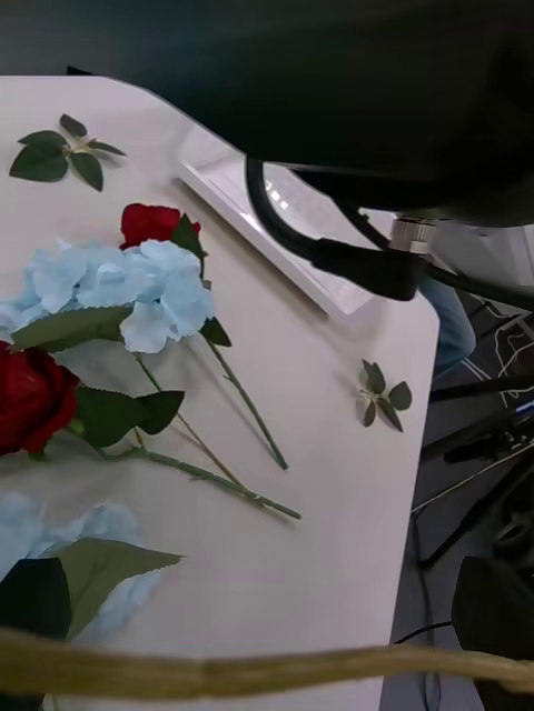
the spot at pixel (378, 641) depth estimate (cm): 40.1
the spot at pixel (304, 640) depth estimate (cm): 35.8
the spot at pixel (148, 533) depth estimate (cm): 33.0
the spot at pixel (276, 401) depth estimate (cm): 49.6
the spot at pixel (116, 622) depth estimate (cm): 27.4
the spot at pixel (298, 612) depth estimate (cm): 36.8
